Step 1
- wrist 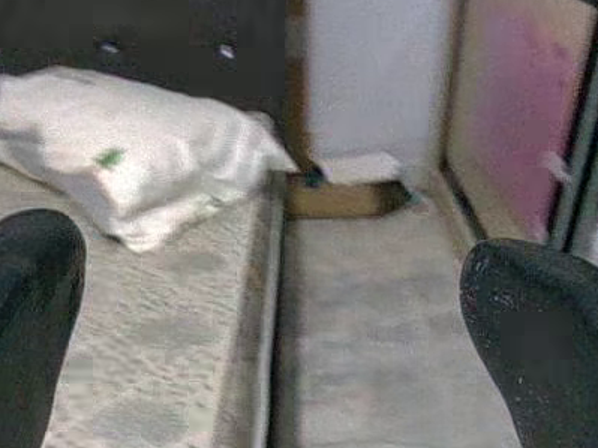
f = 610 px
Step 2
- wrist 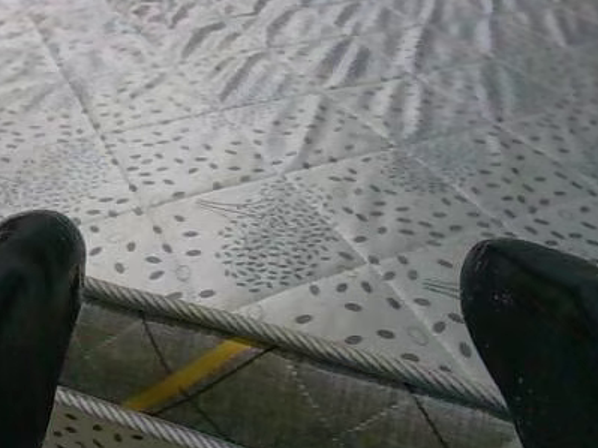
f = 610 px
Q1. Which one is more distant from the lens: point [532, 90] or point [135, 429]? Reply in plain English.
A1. Given point [532, 90] and point [135, 429], the farther one from the lens is point [532, 90].

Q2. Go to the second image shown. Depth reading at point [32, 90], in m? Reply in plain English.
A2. From where the picture was taken, point [32, 90] is about 0.488 metres away.

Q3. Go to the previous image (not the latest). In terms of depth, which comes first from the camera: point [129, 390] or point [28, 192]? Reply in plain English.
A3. Between point [129, 390] and point [28, 192], the one more in the foreground is point [129, 390].

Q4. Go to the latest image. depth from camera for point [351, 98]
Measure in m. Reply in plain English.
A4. The scene depth at point [351, 98] is 0.509 metres.

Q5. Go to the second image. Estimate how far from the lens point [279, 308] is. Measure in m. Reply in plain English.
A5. The camera is separated from point [279, 308] by 0.317 metres.

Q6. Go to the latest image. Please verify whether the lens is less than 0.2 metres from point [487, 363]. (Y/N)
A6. Y

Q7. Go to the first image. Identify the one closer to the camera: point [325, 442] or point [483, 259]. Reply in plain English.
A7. From the camera's viewpoint, the closer of point [325, 442] and point [483, 259] is point [483, 259].

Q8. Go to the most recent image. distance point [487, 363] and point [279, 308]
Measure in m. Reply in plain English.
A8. A string stretched from point [487, 363] to point [279, 308] would measure 0.223 metres.

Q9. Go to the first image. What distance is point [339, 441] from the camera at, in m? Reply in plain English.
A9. Looking through the camera, point [339, 441] is about 1.069 metres away.

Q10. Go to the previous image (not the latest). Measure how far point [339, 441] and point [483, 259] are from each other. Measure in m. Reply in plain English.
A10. Measured point to point, point [339, 441] and point [483, 259] are 1.036 metres apart.

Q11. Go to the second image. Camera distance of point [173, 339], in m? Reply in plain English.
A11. The distance between the camera and point [173, 339] comes out to 0.309 metres.

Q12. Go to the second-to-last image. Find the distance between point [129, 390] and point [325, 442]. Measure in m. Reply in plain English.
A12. Measured point to point, point [129, 390] and point [325, 442] are 0.540 metres apart.

